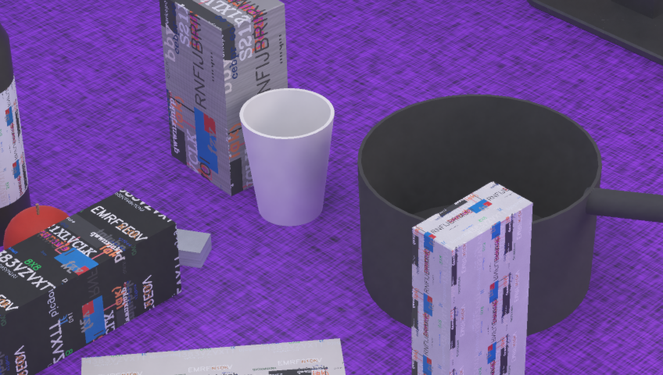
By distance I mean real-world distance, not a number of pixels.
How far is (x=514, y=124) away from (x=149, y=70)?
17.05 inches

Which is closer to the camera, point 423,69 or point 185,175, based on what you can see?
point 185,175

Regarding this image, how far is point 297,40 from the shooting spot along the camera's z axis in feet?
6.521

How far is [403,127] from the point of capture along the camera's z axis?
5.471ft

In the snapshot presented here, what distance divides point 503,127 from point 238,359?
1.041 ft

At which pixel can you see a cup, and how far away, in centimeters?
(288, 159), 166.8 centimeters

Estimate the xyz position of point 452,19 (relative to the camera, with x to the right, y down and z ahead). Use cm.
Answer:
(12.5, -17.4, 201.6)

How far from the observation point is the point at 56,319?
1.549 meters

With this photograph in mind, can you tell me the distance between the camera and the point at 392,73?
1.931 meters

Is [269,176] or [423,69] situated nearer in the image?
[269,176]

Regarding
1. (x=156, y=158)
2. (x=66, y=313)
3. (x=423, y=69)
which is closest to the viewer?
(x=66, y=313)

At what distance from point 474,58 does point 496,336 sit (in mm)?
550

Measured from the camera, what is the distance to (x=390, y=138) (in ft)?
5.451

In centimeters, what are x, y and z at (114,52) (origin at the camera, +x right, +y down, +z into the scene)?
(-22.0, -13.7, 197.4)

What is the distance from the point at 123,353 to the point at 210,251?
0.499ft

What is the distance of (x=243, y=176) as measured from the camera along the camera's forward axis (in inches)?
69.18

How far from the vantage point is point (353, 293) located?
1638 millimetres

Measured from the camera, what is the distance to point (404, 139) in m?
1.675
